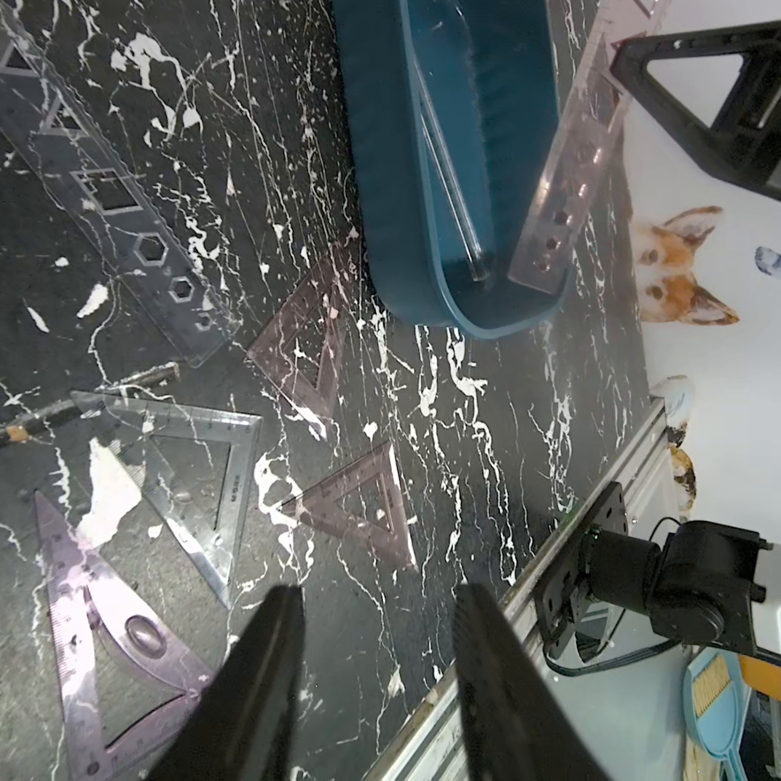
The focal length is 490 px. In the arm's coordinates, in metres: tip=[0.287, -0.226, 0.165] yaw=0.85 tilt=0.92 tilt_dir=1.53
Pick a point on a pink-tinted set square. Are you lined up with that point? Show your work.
Pink-tinted set square: at (275, 354)
Where the gripper would land if lowered vertically: (118, 482)
Offset right in the image ≈ 0.073 m
Offset up in the image ≈ 0.051 m
Image right, in the arm's axes = (cos(yaw), sin(yaw)) = (cos(0.85), sin(0.85)) = (0.660, 0.751)
Image up, in the arm's axes = (-sin(yaw), cos(yaw)) = (-0.751, 0.660)
Move = offset right * image right + offset up * image up = 0.073 * (0.660, 0.751) + 0.051 * (-0.751, 0.660) = (0.010, 0.088) m
Goal = tip + move = (0.287, -0.226) + (0.010, 0.088) = (0.297, -0.138) m
Distance to move = sqrt(0.010^2 + 0.088^2) = 0.089 m
Lined up (within 0.02 m)? 0.089 >= 0.02, so no
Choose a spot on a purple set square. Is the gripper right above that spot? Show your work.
Purple set square: at (79, 625)
Where the gripper would land if lowered vertically: (118, 482)
Offset right in the image ≈ -0.012 m
Offset up in the image ≈ -0.050 m
Image right, in the arm's axes = (cos(yaw), sin(yaw)) = (cos(0.85), sin(0.85)) = (0.660, 0.751)
Image up, in the arm's axes = (-sin(yaw), cos(yaw)) = (-0.751, 0.660)
Move = offset right * image right + offset up * image up = -0.012 * (0.660, 0.751) + (-0.050) * (-0.751, 0.660) = (0.030, -0.042) m
Goal = tip + move = (0.287, -0.226) + (0.030, -0.042) = (0.317, -0.268) m
Distance to move = sqrt(0.030^2 + (-0.042)^2) = 0.052 m
Lined up (within 0.02 m)? 0.052 >= 0.02, so no
